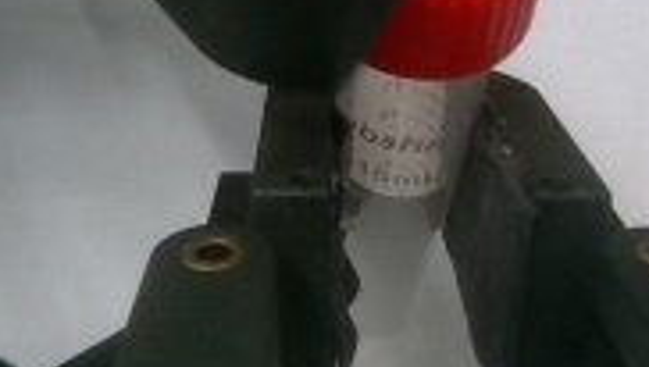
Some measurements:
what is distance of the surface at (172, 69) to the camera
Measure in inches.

It's 11.1 in away.

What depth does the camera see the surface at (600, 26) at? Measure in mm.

Around 287 mm.

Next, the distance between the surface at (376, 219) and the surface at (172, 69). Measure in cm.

It's about 20.4 cm.

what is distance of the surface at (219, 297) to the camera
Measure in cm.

6.7 cm or so.

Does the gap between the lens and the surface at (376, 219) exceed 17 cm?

no

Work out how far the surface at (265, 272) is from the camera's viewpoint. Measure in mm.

70 mm or so.

